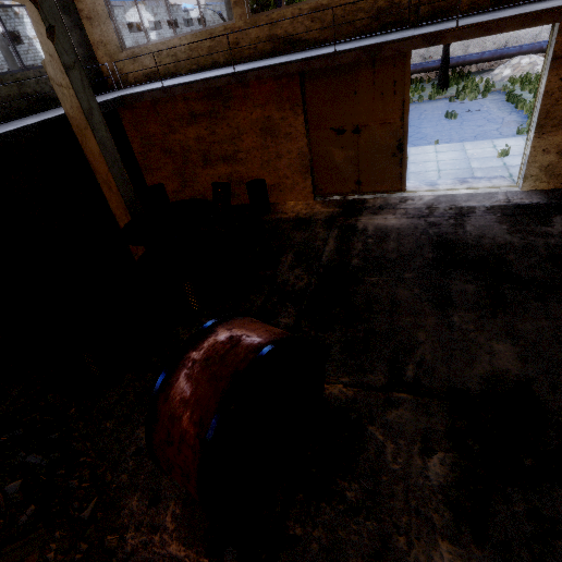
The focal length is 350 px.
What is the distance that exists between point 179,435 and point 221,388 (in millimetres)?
621

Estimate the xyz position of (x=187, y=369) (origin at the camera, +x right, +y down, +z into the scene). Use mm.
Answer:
(-937, 886, 3440)

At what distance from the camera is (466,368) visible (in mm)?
5294

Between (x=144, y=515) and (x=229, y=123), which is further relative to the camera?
(x=229, y=123)

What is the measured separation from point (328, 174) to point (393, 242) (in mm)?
3678

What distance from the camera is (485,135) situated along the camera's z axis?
1468 centimetres

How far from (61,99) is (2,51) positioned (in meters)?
9.07

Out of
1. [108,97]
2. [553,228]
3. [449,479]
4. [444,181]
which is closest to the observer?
[449,479]

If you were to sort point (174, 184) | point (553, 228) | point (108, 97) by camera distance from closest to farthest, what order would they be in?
point (553, 228) → point (108, 97) → point (174, 184)

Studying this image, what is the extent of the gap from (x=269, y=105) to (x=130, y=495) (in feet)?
31.7

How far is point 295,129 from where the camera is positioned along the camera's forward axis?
10.1m

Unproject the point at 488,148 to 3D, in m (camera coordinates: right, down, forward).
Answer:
(7.74, -4.96, 13.44)

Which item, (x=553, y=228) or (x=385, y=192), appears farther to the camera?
(x=385, y=192)

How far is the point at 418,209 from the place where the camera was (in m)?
9.59

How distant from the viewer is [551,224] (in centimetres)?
797

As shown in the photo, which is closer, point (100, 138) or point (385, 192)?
point (100, 138)

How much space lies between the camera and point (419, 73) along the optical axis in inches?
1015

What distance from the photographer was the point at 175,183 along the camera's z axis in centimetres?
1240

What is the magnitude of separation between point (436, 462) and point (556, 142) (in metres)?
8.48

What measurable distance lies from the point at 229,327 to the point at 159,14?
5763cm

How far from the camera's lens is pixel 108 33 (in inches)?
393

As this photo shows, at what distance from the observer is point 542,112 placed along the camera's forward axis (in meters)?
8.40

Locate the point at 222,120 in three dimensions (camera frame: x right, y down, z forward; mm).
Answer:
(-1797, -4892, 10572)
